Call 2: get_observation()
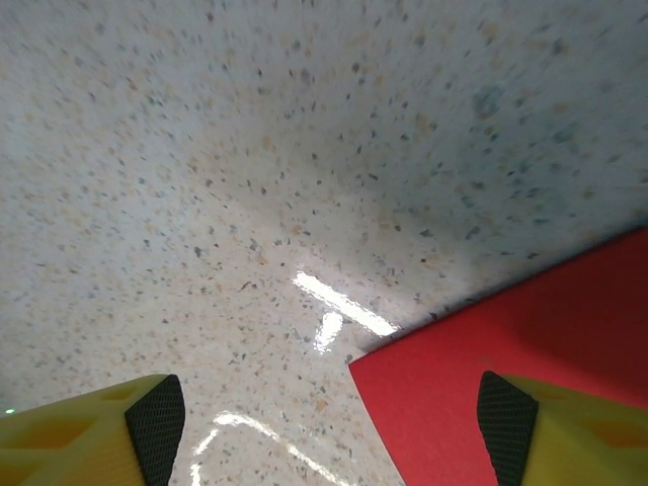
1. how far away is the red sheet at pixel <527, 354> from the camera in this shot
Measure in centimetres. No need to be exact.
11 cm
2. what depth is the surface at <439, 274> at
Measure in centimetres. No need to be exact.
12 cm
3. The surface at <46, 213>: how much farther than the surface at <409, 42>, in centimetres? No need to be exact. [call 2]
8 cm
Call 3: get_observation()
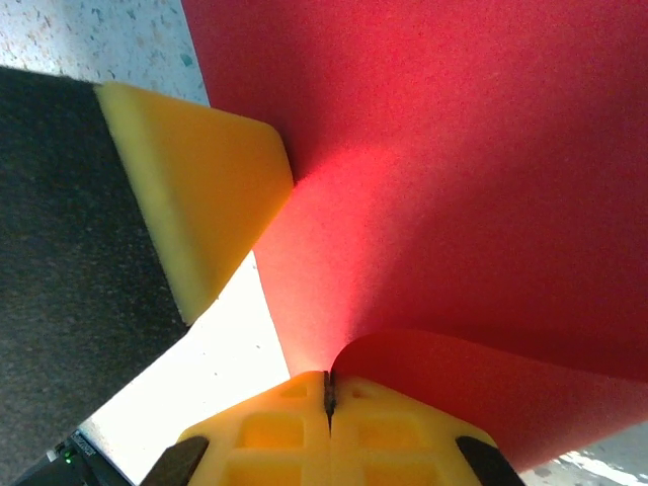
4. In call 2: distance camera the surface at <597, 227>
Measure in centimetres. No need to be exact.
10 cm
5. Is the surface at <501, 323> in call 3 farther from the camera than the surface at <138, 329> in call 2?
no
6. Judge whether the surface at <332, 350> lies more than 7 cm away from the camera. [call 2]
yes
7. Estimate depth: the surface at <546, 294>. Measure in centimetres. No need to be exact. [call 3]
6 cm
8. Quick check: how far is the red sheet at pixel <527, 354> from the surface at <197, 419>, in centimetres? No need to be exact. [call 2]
14 cm
